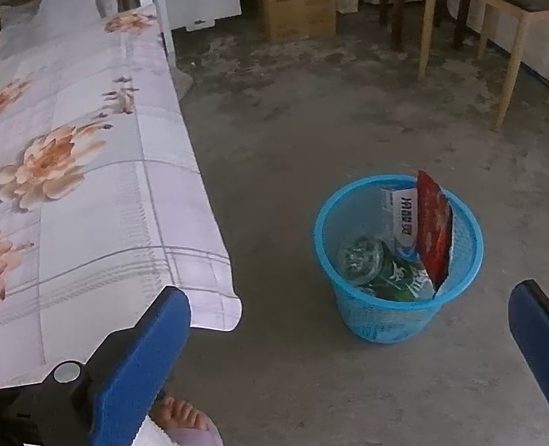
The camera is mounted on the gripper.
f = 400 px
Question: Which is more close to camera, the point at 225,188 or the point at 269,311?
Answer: The point at 269,311

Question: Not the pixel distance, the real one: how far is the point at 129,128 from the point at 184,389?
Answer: 48.8 cm

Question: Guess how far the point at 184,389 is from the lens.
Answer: 65.0 cm

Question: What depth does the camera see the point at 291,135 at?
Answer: 106.1 cm

